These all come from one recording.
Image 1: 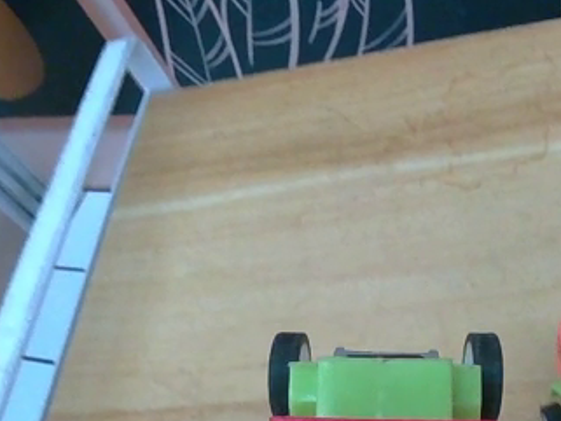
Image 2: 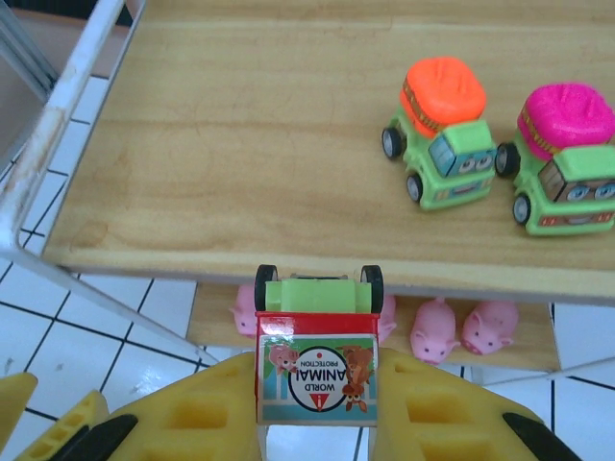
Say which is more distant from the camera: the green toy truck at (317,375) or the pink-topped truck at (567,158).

The pink-topped truck is farther.

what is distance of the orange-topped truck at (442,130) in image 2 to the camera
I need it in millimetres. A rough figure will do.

Approximately 135mm.

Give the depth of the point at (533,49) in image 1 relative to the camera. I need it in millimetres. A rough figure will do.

I'd say 211mm.

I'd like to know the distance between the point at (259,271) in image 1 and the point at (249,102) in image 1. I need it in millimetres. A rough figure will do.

Just about 72mm.

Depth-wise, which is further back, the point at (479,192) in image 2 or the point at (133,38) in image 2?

The more distant is the point at (133,38) in image 2.

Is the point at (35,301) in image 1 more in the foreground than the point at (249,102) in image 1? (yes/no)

Yes.

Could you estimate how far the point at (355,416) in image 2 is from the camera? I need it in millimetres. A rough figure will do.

Approximately 73mm.

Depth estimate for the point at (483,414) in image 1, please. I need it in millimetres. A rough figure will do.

79mm.

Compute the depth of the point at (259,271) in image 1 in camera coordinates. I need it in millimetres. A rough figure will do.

About 198mm from the camera.

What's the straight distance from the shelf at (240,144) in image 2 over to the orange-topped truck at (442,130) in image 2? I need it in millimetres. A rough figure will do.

85mm or so.

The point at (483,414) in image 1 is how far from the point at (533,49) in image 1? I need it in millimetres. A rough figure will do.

~161mm

